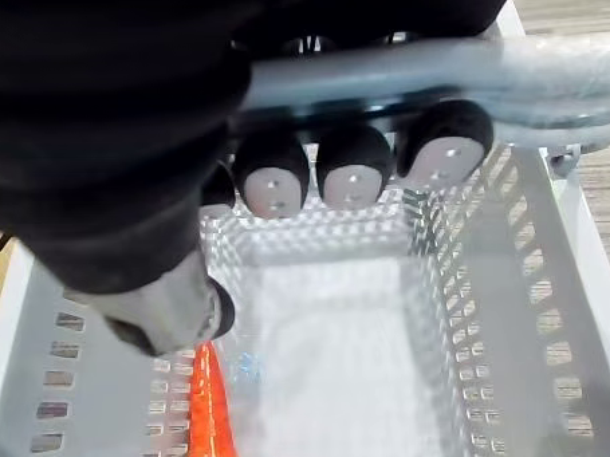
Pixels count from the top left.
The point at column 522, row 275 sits 188 millimetres from the camera.
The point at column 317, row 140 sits 87 millimetres from the camera.
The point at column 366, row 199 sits 90 millimetres from the camera.
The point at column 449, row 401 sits 302 millimetres from the camera.
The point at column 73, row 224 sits 54 millimetres from the camera.
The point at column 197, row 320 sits 83 millimetres from the camera.
